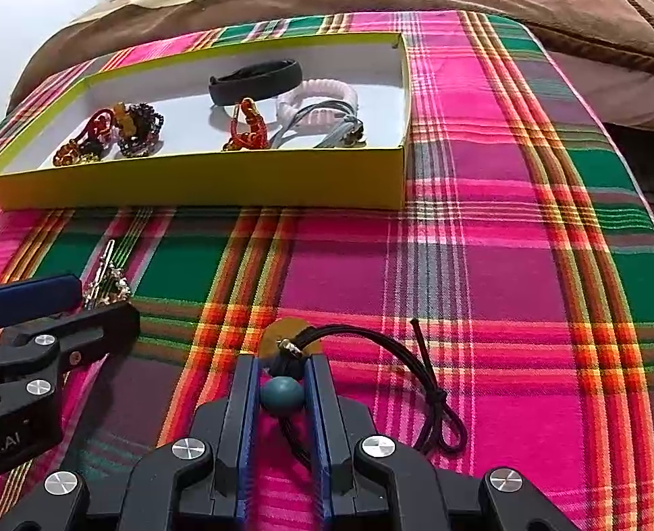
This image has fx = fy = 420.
Input: Depth estimate for the spot at pixel (x=628, y=310), please. Report lengths in centimetres. Return JSON.
Output: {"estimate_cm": 13}
Input: Report the depth value at the round yellow pendant at (x=285, y=332). Report lengths in centimetres. Return JSON.
Output: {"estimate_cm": 14}
Input: how far away is the spot at pixel (x=73, y=147) from the camera in this shot
Report lengths in centimetres. Return JSON.
Output: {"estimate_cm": 24}
Input: What's the distance from my viewpoint to the spot at pixel (x=511, y=220)? Report lengths in centimetres. Return JSON.
Output: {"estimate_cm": 17}
Input: Could you work out the distance between the round yellow pendant at (x=285, y=332) and the spot at pixel (x=464, y=366)? Report lengths in centimetres. Return JSON.
Output: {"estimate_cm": 6}
Input: Is the spot at pixel (x=385, y=487) farther from the camera than the spot at pixel (x=464, y=366), or is it the other way around? Return JSON.
Output: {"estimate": "spot at pixel (x=464, y=366)"}
